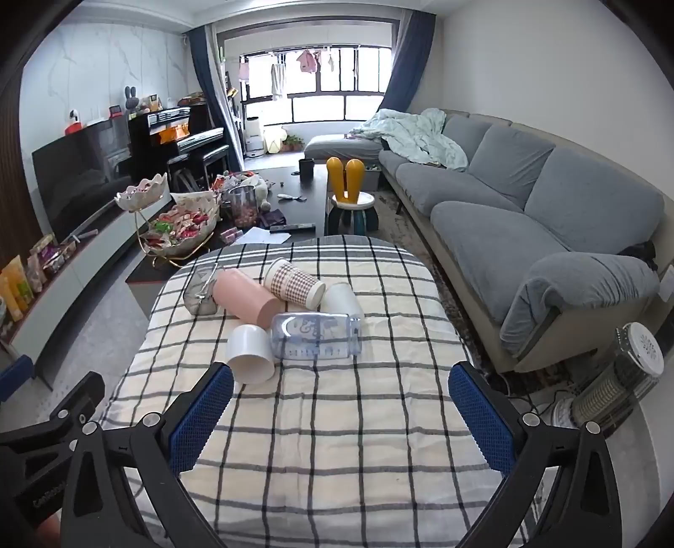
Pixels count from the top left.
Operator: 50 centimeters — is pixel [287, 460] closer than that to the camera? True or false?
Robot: true
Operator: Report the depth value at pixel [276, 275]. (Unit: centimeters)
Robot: About 43.4 centimeters from the camera.
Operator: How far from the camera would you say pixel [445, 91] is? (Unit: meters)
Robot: It's 2.377 meters away.
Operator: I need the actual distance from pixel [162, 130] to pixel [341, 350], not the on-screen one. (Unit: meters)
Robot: Approximately 2.670 meters.
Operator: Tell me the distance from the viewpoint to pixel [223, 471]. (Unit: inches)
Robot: It's about 9.3 inches away.
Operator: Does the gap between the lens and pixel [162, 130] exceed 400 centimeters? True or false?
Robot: false
